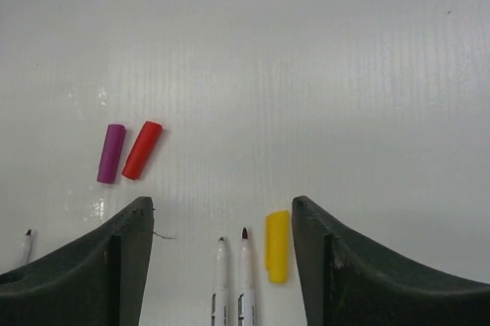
Prompt: Suppose the magenta cap at (115, 134) got nudged directly toward the yellow cap at (276, 255). Would it move to the right or left in the image?
Response: right

Prompt: Turn this picture upside down. Is the red cap at (151, 131) then on the left or right of the yellow cap at (276, 255)?
Response: right

Prompt: Reading the photo row by row from the bottom, which of the yellow cap at (276, 255) or the red cap at (151, 131) would you reach first?
Response: the yellow cap

Prompt: Suppose a robot must pull the red cap at (151, 131), not push it, so it ends up further off-centre in the image. Which side of the red cap at (151, 131) should the gripper hold, right or left?
Response: left

Prompt: Taking leftward in the camera view as positive, is the sideways position of the magenta cap at (115, 134) minus that of the gripper negative or positive?
Response: positive

